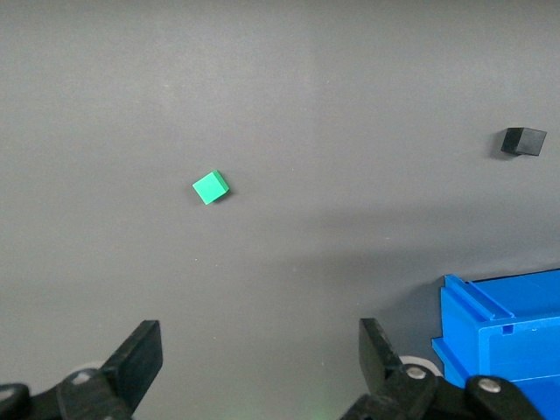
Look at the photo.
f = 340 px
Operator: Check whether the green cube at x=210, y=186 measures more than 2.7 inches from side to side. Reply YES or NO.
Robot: NO.
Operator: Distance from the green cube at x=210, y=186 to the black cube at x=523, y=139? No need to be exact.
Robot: Looks like 18 inches.
